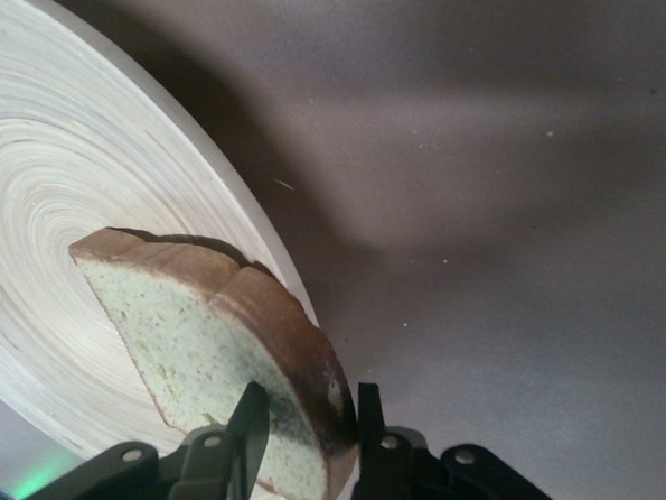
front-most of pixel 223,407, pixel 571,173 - Pixel 571,173
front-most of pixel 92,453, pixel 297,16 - Pixel 297,16
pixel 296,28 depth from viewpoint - 142 mm
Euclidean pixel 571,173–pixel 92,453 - 341 mm
